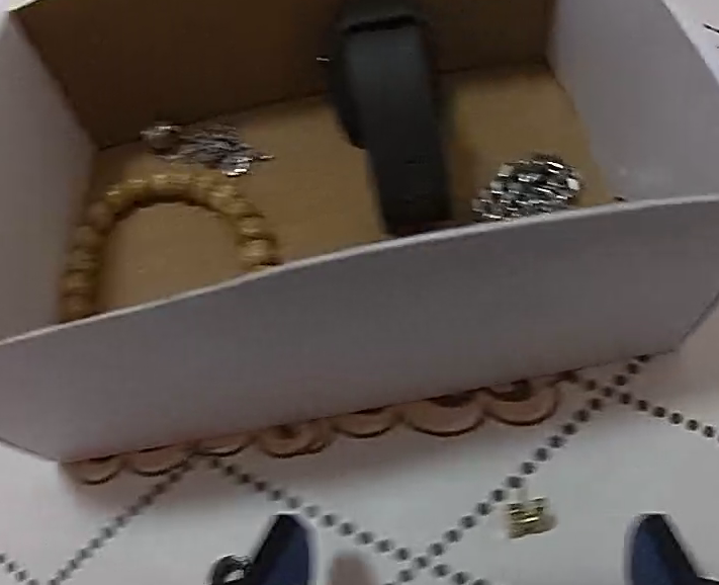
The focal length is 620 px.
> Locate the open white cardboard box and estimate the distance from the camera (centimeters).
[301, 322], 11 cm
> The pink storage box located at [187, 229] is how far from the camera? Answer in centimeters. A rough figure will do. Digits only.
Not in this picture
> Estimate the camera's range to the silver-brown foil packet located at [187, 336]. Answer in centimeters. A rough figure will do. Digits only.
Not visible
